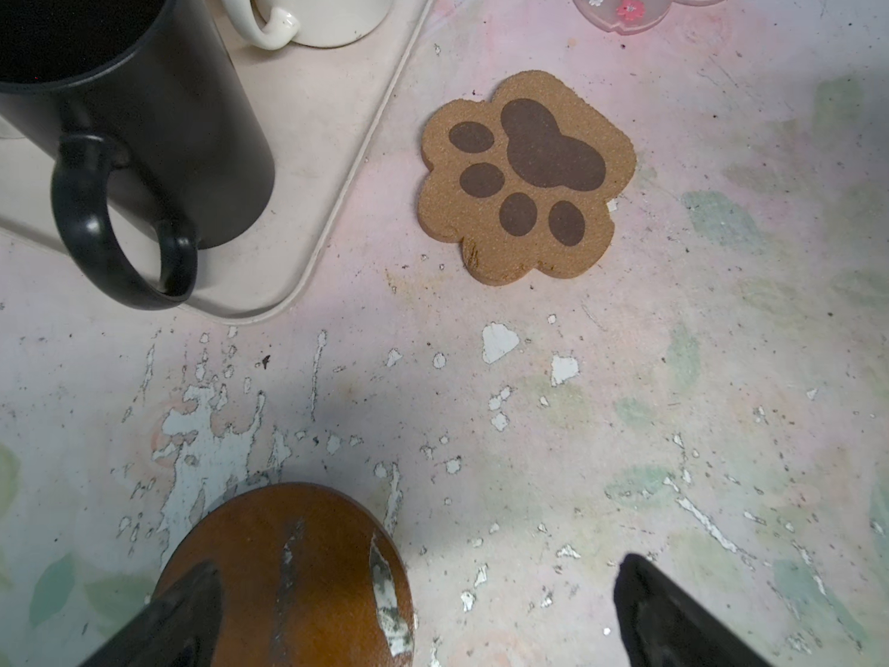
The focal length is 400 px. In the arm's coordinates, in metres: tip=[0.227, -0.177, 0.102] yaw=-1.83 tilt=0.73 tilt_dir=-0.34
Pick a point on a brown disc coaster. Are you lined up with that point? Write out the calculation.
Brown disc coaster: pixel (293, 575)
Where the gripper would land if lowered vertically: (404, 504)
Offset right in the picture: about -0.046 m
Offset up in the picture: about -0.024 m
Picture right, in the arm's axes = (cos(yaw), sin(yaw)) = (cos(-1.83), sin(-1.83)) = (-0.256, -0.967)
Picture up, in the arm's axes = (-sin(yaw), cos(yaw)) = (0.967, -0.256)
Move = offset right * picture right + offset up * picture up = -0.046 * (-0.256, -0.967) + (-0.024) * (0.967, -0.256) = (-0.011, 0.051) m
Target = tip + move = (0.227, -0.177) + (-0.011, 0.051) = (0.216, -0.126) m
Distance to move = sqrt((-0.011)^2 + 0.051^2) = 0.052 m
Lined up (within 0.02 m)? 0.052 >= 0.02, so no
